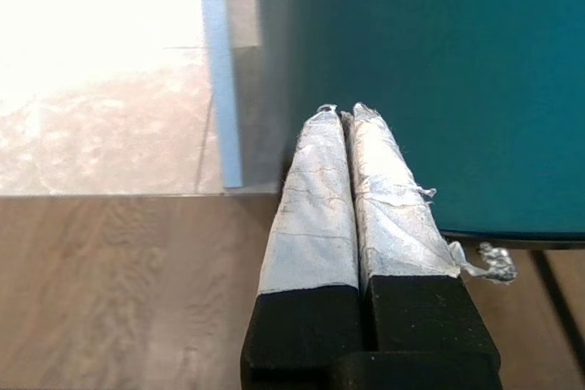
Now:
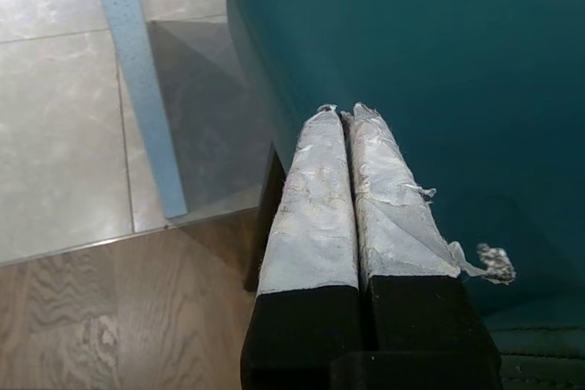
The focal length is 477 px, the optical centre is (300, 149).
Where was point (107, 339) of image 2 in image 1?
[153, 264]
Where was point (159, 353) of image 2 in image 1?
[190, 284]
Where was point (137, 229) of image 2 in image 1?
[199, 191]
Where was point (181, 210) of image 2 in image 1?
[237, 184]
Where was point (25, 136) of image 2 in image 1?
[134, 112]
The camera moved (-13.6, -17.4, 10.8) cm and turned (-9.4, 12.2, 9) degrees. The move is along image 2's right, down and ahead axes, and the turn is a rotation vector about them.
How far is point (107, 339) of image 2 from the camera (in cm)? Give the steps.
Match in image 1: (153, 264)
Lens distortion: small
Corrected for the turn = (153, 264) rotated by (9.4, -12.2, -9) degrees = (55, 221)
Disparity in y = 221 − 339 = -118 px
Pixels from centre = 221 − 149 = 72 px
Depth = (focal length × move down − pixels from centre × move ahead) / disparity = (477 × (-17.4) − 72 × 10.8) / (-118) = (-8299.8 − 777.6) / (-118) = -9077.4 / (-118) = 76.9 cm
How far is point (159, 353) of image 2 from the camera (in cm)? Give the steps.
Match in image 1: (190, 284)
Lens distortion: small
Corrected for the turn = (190, 284) rotated by (9.4, -12.2, -9) degrees = (100, 233)
Disparity in y = 233 − 353 = -120 px
Pixels from centre = 233 − 149 = 84 px
Depth = (focal length × move down − pixels from centre × move ahead) / disparity = (477 × (-17.4) − 84 × 10.8) / (-120) = (-8299.8 − 907.2) / (-120) = -9207 / (-120) = 76.7 cm
